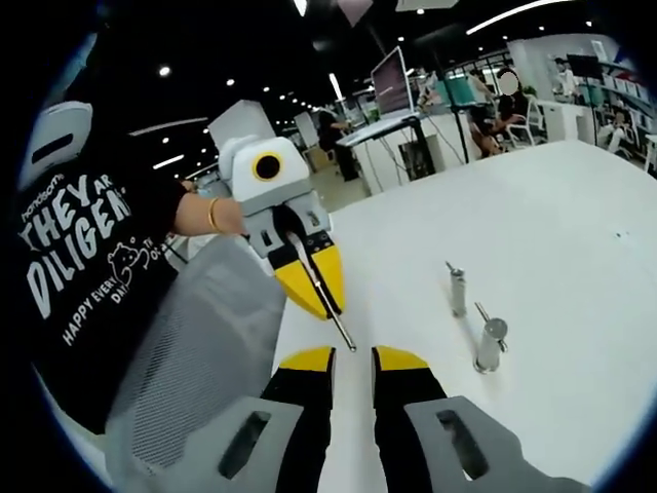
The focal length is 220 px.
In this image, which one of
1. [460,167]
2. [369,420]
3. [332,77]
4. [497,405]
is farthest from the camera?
[332,77]

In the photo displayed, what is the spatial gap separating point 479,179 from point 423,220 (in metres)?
0.223

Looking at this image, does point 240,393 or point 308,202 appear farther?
point 240,393

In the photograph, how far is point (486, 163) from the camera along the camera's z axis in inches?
19.81

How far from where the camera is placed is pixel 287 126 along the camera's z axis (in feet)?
14.861

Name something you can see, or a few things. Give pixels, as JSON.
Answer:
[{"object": "thin cotter pin", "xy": [337, 318]}]

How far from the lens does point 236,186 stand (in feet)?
0.582

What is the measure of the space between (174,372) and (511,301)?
42.7cm

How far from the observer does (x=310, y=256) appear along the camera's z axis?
6.41 inches

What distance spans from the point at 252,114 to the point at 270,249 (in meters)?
4.258

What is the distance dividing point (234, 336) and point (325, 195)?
11.269 ft

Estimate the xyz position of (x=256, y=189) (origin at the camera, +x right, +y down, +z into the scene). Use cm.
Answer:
(-8.0, -5.7, 18.5)

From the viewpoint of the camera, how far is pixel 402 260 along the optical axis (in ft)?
1.096

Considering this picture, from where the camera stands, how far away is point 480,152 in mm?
1753

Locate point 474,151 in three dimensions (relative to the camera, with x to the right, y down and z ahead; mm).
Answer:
(1341, -1005, 1749)

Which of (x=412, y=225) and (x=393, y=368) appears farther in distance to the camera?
(x=412, y=225)

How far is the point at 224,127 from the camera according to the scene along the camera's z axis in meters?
3.156

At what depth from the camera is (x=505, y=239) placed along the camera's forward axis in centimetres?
26.5
